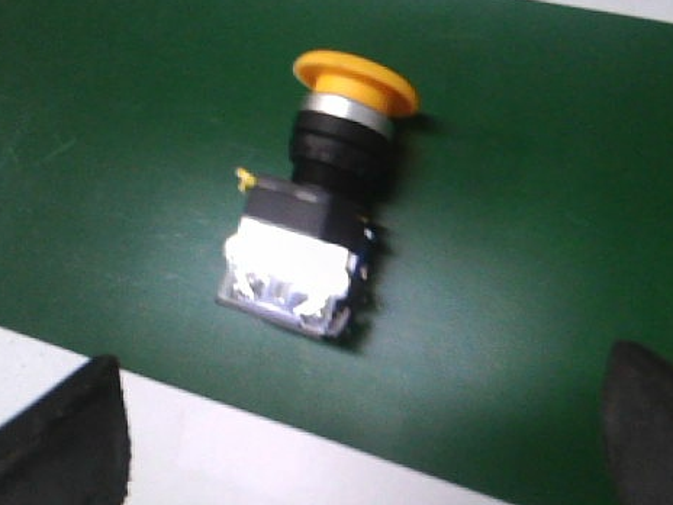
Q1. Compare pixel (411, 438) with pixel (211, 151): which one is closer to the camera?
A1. pixel (411, 438)

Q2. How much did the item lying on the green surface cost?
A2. Can't tell from the photo

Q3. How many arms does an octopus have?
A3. An octopus has eight arms.

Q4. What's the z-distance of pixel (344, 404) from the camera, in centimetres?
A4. 21.5

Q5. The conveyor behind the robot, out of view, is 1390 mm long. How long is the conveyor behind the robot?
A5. 1390 mm

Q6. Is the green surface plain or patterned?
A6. Mostly plain, with faint scuffs

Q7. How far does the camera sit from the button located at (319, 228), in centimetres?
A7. 20.2

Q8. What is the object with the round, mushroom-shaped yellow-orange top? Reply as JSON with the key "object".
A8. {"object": "push button switch"}

